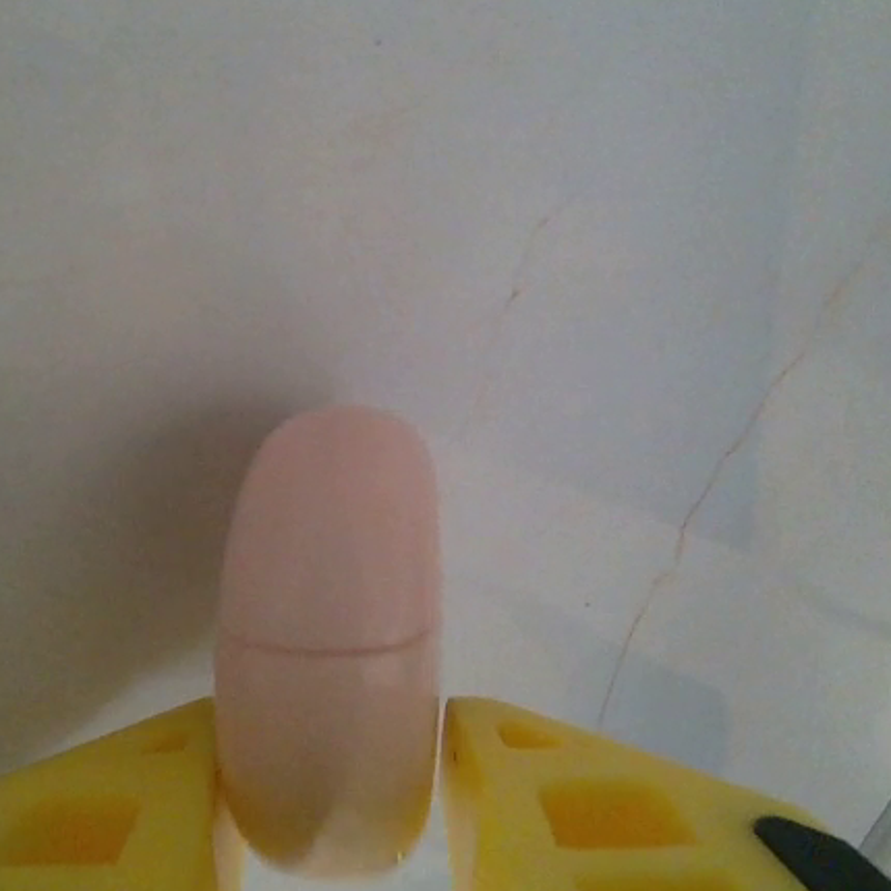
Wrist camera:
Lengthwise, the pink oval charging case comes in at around 41mm.
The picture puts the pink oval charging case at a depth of 64mm.
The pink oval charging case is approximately 19mm in width.
